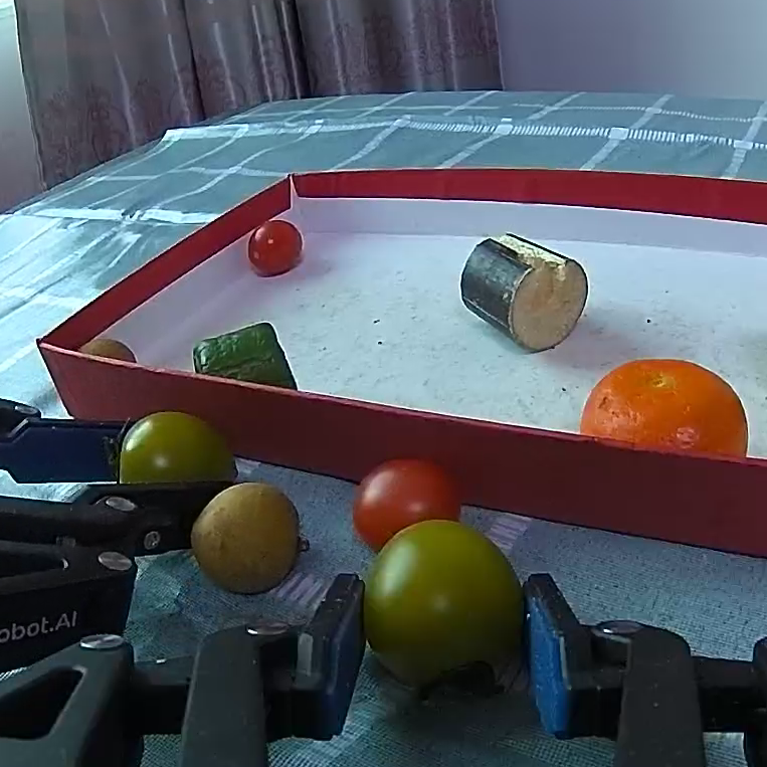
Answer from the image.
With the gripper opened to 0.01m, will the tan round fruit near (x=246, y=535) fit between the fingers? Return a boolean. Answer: False
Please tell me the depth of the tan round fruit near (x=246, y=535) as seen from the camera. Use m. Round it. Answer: Approximately 0.18m
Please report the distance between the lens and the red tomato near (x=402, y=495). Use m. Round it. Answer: Approximately 0.19m
